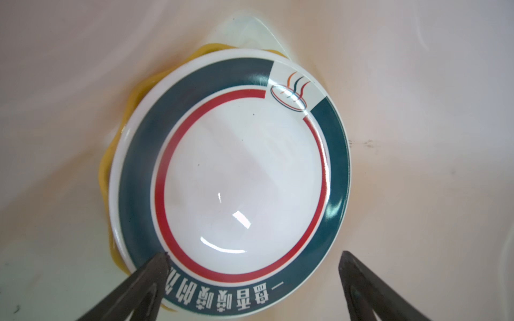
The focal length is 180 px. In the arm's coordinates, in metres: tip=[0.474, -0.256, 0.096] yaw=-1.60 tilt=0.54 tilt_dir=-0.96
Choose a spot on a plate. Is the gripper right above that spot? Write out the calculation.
Plate: pixel (229, 182)
Going straight down, the gripper lands at: (222, 217)
Error right in the image ≈ 0.006 m
Error up in the image ≈ 0.025 m
Image right, in the arm's axes = (cos(yaw), sin(yaw)) = (cos(-1.60), sin(-1.60)) = (-0.029, -1.000)
Image up, in the arm's axes = (-sin(yaw), cos(yaw)) = (1.000, -0.029)
Move = error right × image right + error up × image up = 0.006 × (-0.029, -1.000) + 0.025 × (1.000, -0.029) = (0.025, -0.007) m
Goal = tip + move = (0.474, -0.256) + (0.025, -0.007) = (0.499, -0.263) m
Length of the move = √(0.025² + (-0.007)²) = 0.026 m
Lined up (within 0.02 m)? 0.026 ≥ 0.02, so no
